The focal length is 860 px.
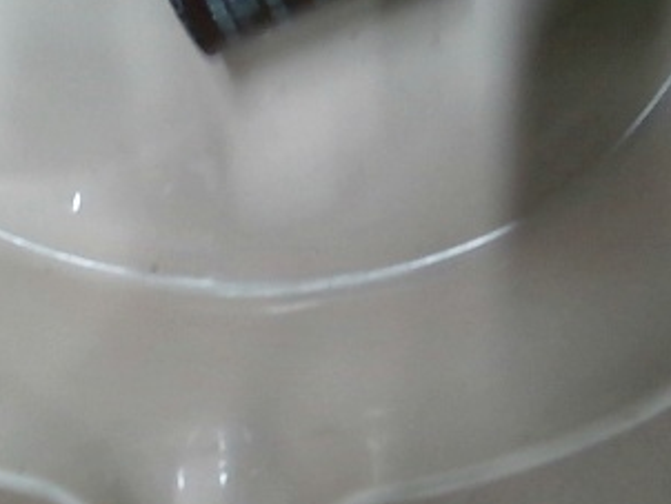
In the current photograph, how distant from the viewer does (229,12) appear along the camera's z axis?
155 mm

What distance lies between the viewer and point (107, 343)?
0.552ft

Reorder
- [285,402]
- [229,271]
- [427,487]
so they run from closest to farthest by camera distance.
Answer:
[427,487] → [285,402] → [229,271]

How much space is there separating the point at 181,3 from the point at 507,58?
2.66 inches

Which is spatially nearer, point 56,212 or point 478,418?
point 478,418

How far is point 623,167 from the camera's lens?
0.588ft

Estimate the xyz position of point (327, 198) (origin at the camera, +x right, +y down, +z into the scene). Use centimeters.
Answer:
(-0.2, -1.1, 18.4)

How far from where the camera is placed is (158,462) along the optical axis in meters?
0.146

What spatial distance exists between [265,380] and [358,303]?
29 mm

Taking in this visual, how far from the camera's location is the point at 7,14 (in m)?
0.170

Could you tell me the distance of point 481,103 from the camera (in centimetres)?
18.1

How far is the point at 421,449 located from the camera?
14.8 cm

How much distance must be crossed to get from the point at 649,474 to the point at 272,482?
0.107 meters

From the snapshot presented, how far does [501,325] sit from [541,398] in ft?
0.073

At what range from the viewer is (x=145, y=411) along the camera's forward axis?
0.156 metres

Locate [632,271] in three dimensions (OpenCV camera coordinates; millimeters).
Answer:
(55, 4, 164)

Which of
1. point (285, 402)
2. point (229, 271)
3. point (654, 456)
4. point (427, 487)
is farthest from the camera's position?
point (654, 456)

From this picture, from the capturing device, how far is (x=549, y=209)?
185 mm

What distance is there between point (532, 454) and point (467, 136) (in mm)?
70

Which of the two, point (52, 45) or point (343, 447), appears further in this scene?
point (52, 45)

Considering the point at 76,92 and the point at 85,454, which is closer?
the point at 85,454

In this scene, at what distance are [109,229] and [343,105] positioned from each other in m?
0.056

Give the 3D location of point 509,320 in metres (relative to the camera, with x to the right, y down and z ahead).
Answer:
(0.034, 0.013, 0.170)
